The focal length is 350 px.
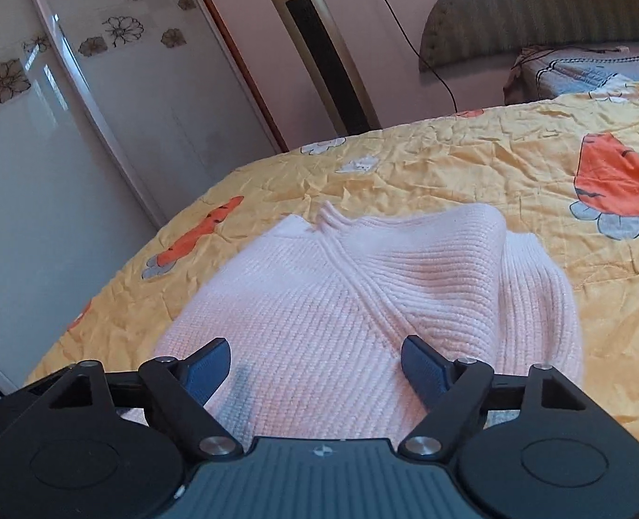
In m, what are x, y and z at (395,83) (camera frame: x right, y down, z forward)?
(0.296, -0.690, 1.229)

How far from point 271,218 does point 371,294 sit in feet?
1.05

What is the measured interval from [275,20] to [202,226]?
3.787 ft

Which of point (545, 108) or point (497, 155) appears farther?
point (545, 108)

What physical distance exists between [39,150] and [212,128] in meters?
0.69

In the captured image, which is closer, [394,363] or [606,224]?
[394,363]

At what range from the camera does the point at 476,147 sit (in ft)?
1.28

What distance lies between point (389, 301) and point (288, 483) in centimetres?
13.5

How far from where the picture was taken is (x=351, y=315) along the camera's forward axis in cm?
17.7

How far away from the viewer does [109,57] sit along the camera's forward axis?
84.1 cm

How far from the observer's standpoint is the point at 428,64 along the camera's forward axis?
1115 mm

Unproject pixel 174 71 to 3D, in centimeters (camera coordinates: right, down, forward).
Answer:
(-53.7, -70.0, 108.4)

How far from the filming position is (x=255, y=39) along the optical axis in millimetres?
1305

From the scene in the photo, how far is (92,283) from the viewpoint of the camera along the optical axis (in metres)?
0.82

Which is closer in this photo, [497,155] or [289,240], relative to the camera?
[289,240]

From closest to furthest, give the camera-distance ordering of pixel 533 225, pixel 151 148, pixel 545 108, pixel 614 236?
pixel 614 236, pixel 533 225, pixel 545 108, pixel 151 148

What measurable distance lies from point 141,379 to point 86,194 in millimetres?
985

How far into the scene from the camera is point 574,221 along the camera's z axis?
0.23 m

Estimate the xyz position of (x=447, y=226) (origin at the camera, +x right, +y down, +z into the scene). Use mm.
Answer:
(81, -21, 211)

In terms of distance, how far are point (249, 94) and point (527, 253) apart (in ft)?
5.01

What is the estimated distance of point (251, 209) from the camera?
0.54 meters

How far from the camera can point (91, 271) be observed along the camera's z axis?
82.2 cm

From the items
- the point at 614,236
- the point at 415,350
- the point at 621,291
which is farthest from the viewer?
the point at 614,236
